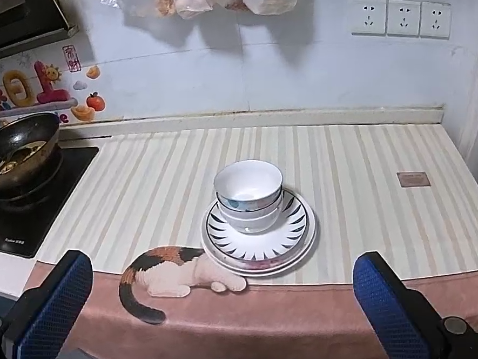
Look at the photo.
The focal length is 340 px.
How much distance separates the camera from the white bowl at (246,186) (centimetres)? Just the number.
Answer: 58.6
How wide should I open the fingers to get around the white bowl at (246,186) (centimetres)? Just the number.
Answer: 11.3
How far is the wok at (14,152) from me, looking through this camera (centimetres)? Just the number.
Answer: 82.2
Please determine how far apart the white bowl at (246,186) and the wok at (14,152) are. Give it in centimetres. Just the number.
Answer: 67.7
